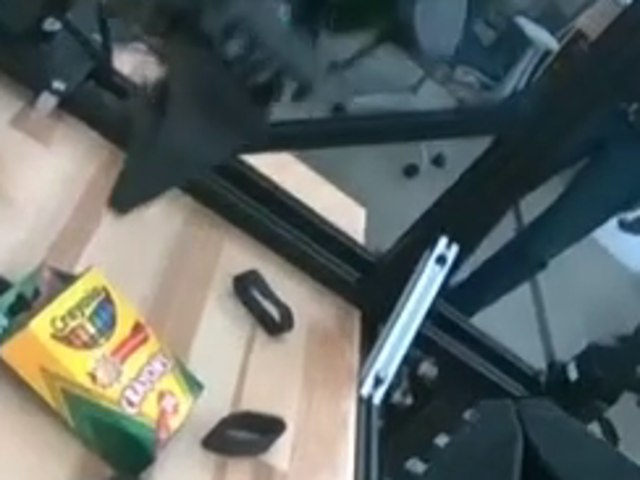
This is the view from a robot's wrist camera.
From one end to the other, the yellow-orange crayon box is roughly 5 inches.
The yellow-orange crayon box seen at x=85, y=350 and the black clip seen at x=255, y=295 are 8 inches apart.
